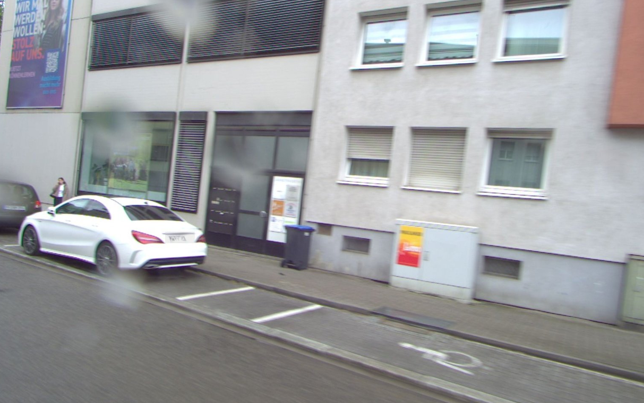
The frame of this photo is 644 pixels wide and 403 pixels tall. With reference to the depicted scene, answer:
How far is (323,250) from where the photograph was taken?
35.2 ft

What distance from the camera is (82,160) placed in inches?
634

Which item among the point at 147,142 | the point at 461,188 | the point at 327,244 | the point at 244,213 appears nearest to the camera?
the point at 461,188

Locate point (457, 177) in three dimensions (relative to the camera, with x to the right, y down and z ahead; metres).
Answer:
(3.08, -0.52, 9.51)

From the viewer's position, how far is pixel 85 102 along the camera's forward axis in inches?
635

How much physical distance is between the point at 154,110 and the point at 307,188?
6.60m

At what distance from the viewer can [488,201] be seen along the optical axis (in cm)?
894

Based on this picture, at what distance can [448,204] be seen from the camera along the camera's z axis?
9.33 m

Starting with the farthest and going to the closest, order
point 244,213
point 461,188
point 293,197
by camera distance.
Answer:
1. point 244,213
2. point 293,197
3. point 461,188

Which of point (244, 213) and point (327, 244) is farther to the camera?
point (244, 213)

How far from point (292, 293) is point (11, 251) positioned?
21.1 ft

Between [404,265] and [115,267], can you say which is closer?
[115,267]

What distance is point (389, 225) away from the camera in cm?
993

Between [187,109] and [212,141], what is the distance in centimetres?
150

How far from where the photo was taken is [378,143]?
10.5m

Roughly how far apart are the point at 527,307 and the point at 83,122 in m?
16.0

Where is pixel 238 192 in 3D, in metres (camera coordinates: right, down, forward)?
(-2.44, -0.24, 12.43)

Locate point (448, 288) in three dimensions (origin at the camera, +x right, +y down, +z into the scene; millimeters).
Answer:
(2650, 1747, 8611)

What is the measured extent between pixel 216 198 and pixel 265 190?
1848 mm

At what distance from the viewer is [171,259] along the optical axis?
7576mm

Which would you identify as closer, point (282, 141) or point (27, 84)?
point (282, 141)

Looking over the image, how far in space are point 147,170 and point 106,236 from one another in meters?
7.51

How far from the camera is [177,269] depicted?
28.7 feet
